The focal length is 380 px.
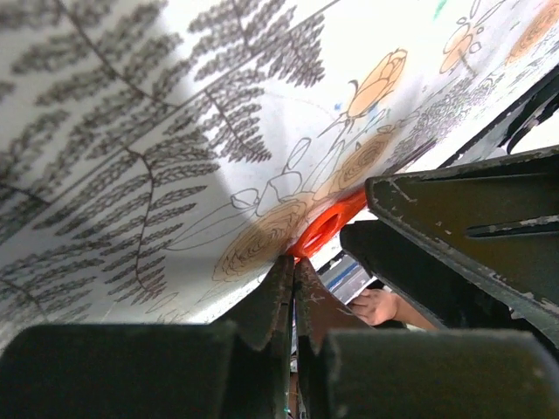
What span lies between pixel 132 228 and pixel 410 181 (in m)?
0.10

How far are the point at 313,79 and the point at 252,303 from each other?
5.4 cm

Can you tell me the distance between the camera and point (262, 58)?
0.06 m

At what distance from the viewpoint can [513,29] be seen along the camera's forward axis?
12.8 cm

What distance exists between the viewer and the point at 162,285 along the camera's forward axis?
92 millimetres

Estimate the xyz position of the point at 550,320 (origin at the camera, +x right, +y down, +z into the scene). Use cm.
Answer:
(8.2, 3.4, 10.9)

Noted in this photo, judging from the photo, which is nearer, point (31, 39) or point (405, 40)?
point (31, 39)

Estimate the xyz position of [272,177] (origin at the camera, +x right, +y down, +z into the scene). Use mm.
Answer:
(-1, -7, 89)

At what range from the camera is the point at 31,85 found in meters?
0.04

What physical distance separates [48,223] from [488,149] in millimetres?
371

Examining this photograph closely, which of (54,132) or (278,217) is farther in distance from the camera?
(278,217)

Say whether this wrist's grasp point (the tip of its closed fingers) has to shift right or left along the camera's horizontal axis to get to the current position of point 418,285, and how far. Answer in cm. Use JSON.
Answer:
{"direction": "right", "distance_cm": 5.9}

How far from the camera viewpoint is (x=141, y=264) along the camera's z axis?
0.08 metres

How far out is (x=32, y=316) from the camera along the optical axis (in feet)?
0.22

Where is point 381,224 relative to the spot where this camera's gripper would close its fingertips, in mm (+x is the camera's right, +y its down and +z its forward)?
(43, -13, 26)

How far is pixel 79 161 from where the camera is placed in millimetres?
48

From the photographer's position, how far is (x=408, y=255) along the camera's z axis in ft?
0.56

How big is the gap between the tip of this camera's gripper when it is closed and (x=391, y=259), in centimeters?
5.2

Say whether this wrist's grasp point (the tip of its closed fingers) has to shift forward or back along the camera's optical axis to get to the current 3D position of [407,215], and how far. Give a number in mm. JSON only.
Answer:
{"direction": "back", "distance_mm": 22}

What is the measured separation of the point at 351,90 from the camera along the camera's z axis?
8.2 cm

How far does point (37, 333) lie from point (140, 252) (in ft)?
0.13

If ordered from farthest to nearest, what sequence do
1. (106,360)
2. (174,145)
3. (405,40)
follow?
(405,40) → (174,145) → (106,360)

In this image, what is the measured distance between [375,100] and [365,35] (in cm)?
2.7

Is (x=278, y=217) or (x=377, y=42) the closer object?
(x=377, y=42)

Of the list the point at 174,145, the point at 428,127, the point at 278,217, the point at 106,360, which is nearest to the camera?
the point at 106,360

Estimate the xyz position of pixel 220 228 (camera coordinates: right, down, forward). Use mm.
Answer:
(-14, 4, 90)

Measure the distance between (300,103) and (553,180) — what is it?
4.28 inches
